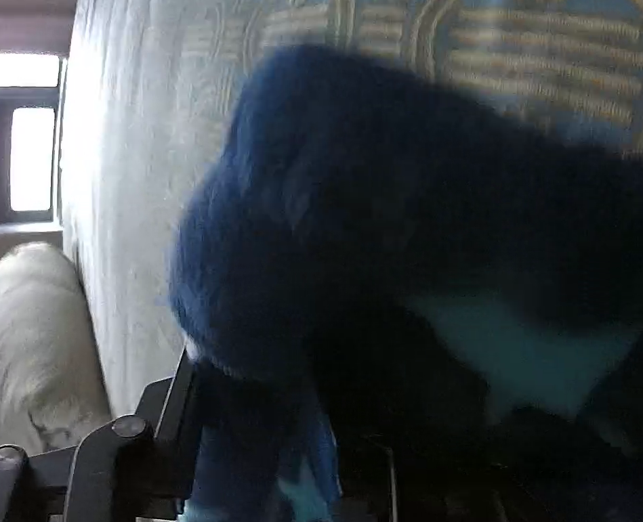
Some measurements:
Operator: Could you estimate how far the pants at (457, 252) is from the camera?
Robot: Close to 78 millimeters.
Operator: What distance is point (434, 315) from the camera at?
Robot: Depth: 83 millimeters.
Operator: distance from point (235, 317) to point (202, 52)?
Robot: I get 226 millimeters.
